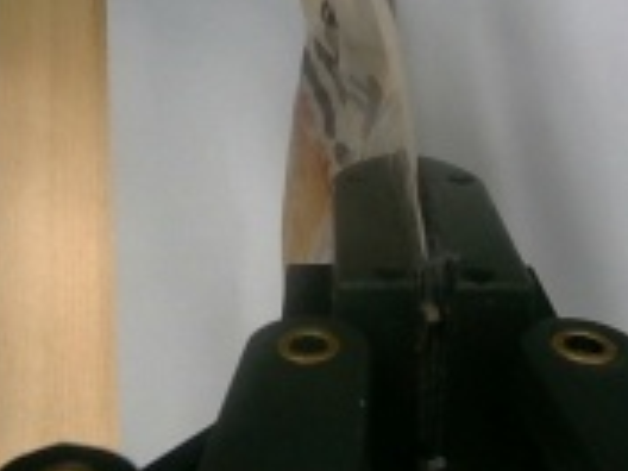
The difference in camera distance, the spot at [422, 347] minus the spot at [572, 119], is -250 mm.
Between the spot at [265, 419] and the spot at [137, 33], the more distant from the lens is the spot at [137, 33].
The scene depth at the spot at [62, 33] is 357 mm.
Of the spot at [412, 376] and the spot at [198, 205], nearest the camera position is the spot at [412, 376].
